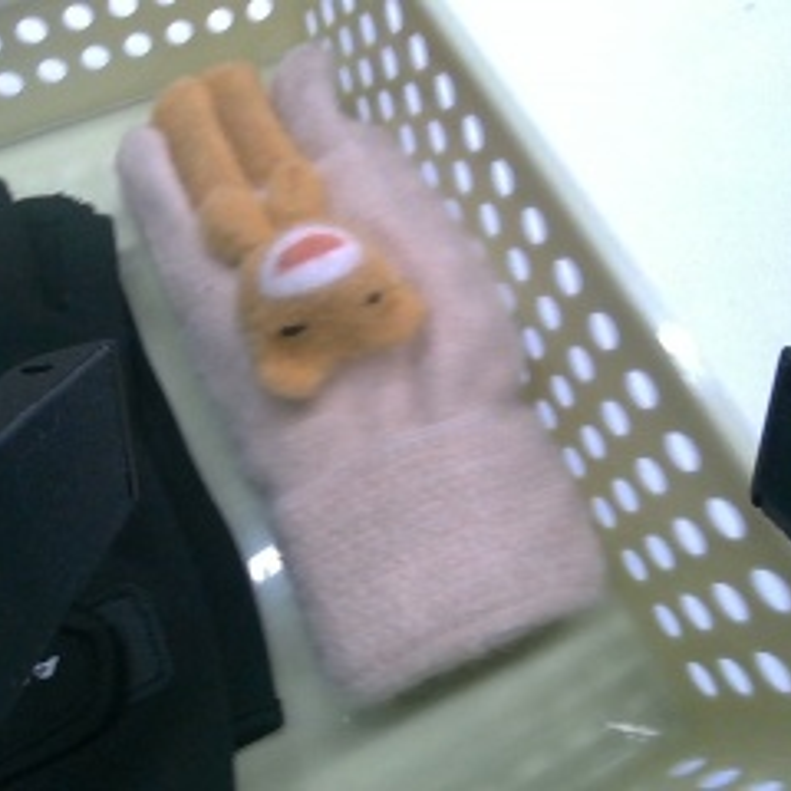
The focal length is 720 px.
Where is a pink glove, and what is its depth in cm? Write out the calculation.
Position in the image: (407, 469)
Endpoints: (230, 423), (499, 307)
Apparent span = sqrt((499 - 230)^2 + (423 - 307)^2) = 293 px
Real span: about 7.5 cm
Distance from the camera = focal length * real span / apparent span = 720 * 7.5 / 293 = 18.4 cm
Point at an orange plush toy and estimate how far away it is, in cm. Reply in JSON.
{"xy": [334, 304], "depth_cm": 16.4}
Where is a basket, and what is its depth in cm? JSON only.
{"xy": [716, 683], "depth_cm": 16.5}
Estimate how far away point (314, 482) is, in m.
0.170
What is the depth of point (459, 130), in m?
0.184
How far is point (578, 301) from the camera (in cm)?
16.1
